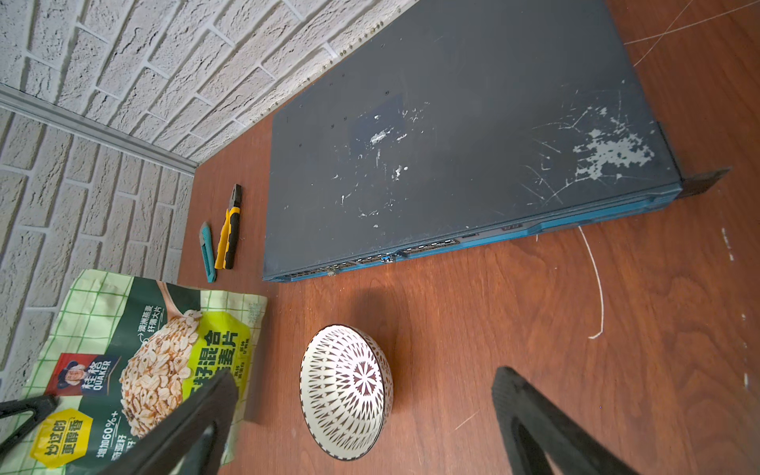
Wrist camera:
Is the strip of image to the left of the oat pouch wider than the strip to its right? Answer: No
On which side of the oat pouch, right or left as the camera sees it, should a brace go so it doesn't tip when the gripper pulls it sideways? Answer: Right
